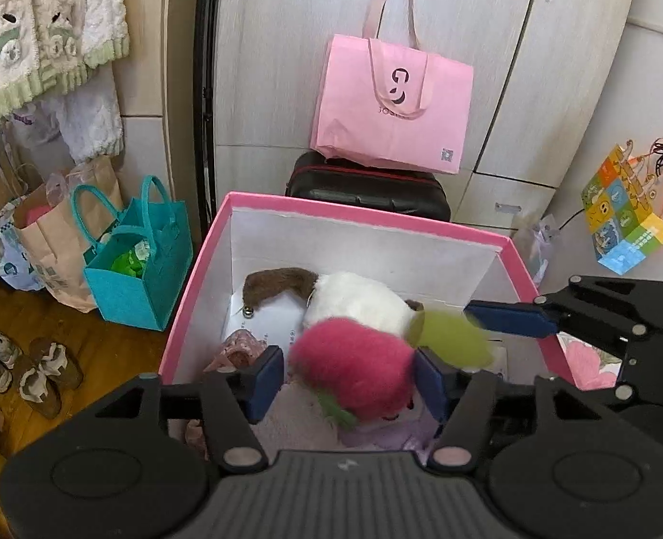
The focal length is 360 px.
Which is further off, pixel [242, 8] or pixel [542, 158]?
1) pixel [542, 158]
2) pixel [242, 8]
1
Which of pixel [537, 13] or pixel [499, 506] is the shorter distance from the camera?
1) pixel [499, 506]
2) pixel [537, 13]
1
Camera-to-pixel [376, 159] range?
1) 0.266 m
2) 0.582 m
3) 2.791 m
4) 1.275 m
2
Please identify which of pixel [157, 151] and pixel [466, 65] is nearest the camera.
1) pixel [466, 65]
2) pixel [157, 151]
1
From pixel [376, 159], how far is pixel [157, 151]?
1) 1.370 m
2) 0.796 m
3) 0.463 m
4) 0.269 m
3
